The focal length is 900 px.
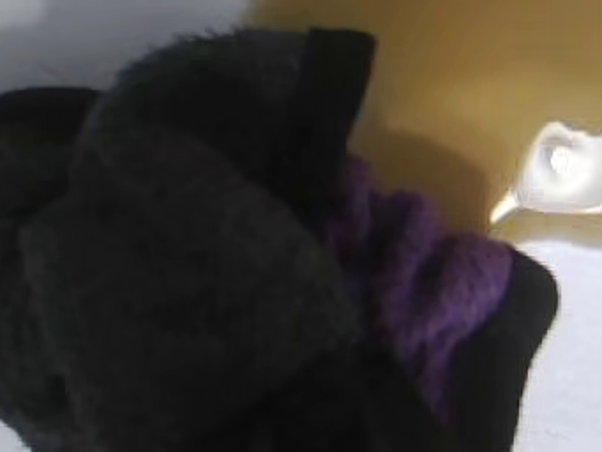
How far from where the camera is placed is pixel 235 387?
100 mm

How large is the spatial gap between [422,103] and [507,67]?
0.013 metres

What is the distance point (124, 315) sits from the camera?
0.104 m

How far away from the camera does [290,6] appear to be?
12.8cm

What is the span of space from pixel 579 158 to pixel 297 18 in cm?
4.9

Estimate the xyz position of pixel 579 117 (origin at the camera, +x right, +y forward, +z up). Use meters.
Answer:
(0.042, 0.137, 0.016)

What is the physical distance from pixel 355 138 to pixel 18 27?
0.052 metres

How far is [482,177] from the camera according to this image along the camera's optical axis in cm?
14.1

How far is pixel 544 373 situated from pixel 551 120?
4.7cm

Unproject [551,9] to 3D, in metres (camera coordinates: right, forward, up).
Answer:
(0.036, 0.129, 0.031)

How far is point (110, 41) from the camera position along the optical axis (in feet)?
0.424

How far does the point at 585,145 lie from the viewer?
0.139 m

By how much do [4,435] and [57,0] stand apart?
7.7cm

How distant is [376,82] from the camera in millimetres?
133

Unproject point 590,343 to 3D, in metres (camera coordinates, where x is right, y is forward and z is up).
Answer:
(0.049, 0.156, -0.020)

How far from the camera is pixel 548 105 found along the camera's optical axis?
0.136 m

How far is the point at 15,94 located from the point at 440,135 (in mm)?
63

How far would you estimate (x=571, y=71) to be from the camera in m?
0.134
